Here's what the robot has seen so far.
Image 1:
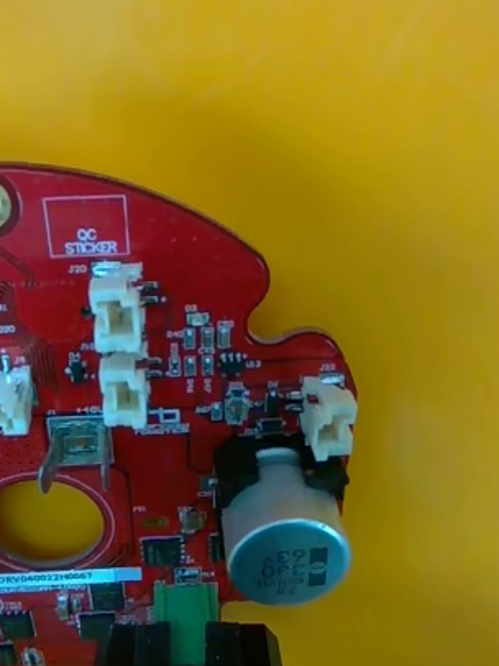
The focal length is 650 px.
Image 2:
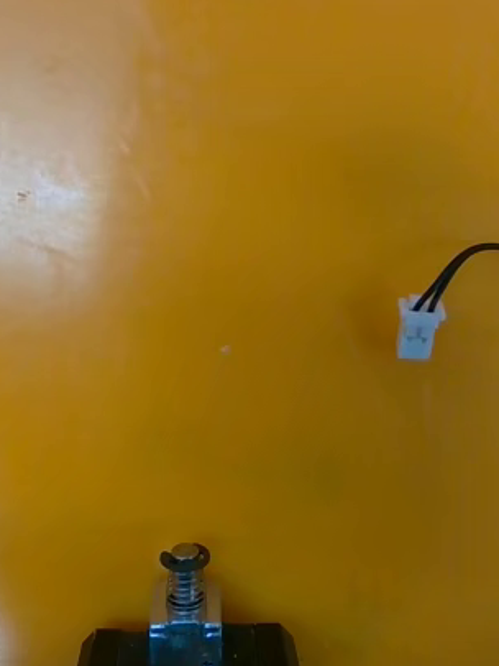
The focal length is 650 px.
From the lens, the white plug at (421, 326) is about 91 millimetres away.
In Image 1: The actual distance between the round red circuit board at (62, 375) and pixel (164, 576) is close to 39 millimetres.
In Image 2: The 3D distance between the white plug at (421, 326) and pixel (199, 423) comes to 35 millimetres.
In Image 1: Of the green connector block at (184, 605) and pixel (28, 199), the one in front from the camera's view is pixel (28, 199).
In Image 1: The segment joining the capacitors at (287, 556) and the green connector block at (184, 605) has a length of 24 millimetres.
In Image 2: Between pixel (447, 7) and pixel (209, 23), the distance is 33 millimetres.
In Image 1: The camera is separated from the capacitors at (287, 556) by 80 millimetres.
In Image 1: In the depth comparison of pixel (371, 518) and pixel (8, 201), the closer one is pixel (8, 201).
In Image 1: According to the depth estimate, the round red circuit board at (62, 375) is 80 millimetres from the camera.
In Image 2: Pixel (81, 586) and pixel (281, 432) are 40 millimetres apart.
